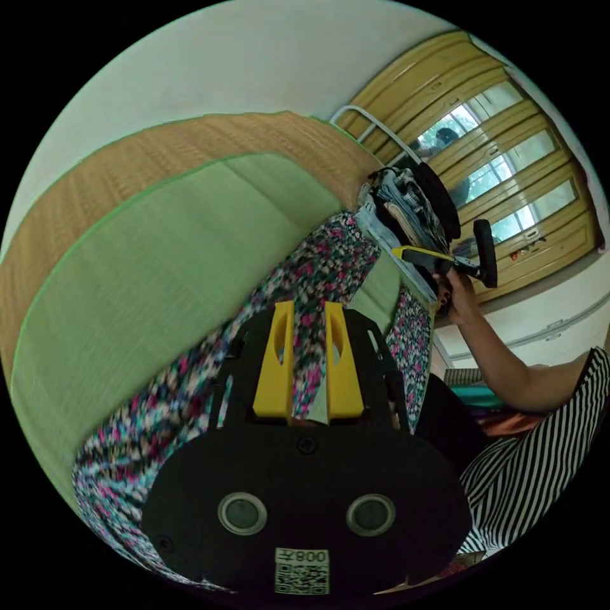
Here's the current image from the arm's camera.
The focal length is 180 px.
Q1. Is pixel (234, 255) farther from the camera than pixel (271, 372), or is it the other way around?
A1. pixel (234, 255)

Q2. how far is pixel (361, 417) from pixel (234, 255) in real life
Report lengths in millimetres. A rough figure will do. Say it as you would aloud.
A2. one hundred sixty-five millimetres

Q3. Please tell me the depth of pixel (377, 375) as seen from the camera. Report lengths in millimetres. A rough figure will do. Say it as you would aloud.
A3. seventy-four millimetres

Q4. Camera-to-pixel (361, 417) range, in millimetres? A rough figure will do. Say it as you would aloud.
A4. sixty-two millimetres

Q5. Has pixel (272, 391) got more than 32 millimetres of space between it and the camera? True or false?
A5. true

